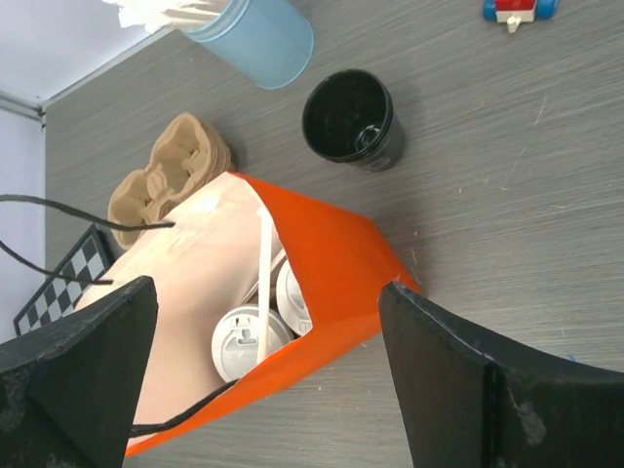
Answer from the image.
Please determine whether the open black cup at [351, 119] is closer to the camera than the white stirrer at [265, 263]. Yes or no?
No
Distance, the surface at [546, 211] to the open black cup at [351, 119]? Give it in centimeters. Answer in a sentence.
The straight-line distance between the surface at [546, 211] and the open black cup at [351, 119] is 21.2 cm.
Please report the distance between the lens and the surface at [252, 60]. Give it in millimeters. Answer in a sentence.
The camera is separated from the surface at [252, 60] by 508 mm.
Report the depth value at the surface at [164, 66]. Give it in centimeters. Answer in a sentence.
From where the picture was taken, the surface at [164, 66] is about 69.3 cm away.
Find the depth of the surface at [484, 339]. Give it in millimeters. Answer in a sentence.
From the viewpoint of this photo, the surface at [484, 339] is 94 mm away.
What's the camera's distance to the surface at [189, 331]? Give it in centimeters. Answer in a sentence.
Measured from the camera, the surface at [189, 331] is 43.5 cm away.
